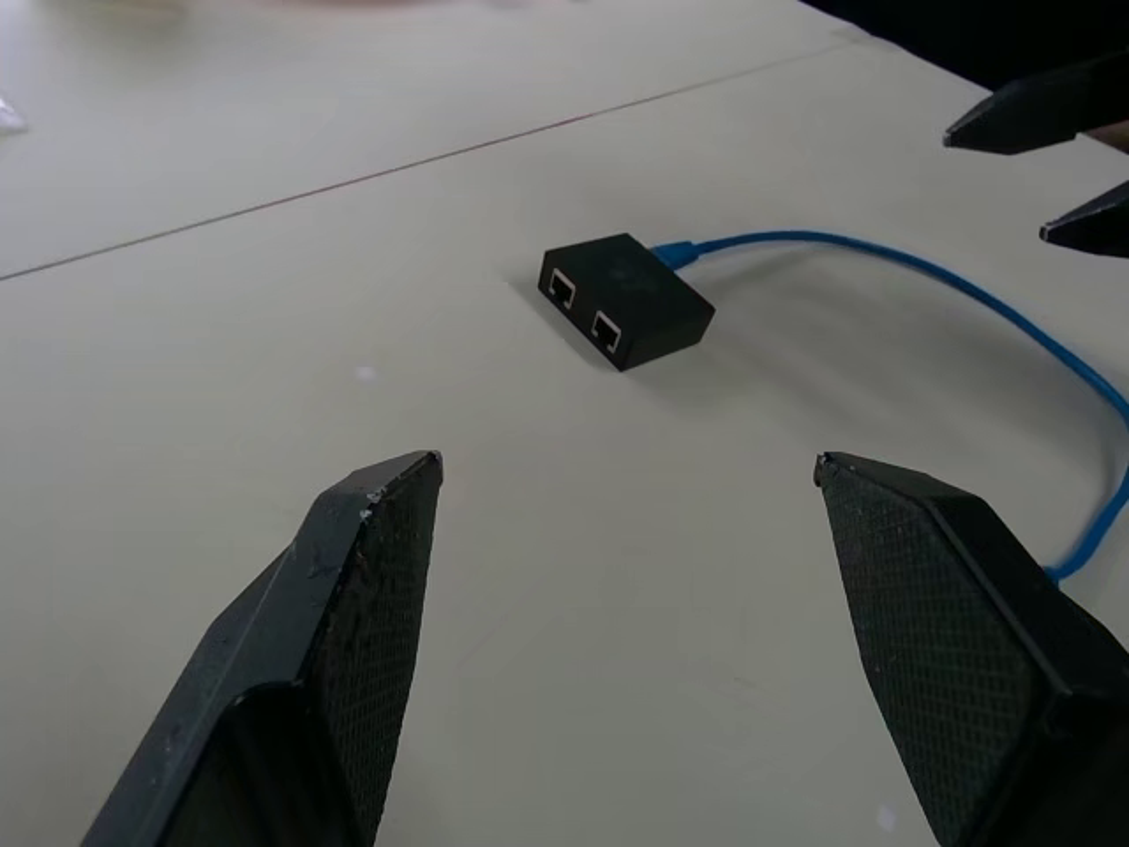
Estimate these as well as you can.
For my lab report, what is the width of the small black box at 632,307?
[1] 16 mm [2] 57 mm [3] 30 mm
2
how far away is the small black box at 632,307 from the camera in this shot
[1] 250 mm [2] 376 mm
1
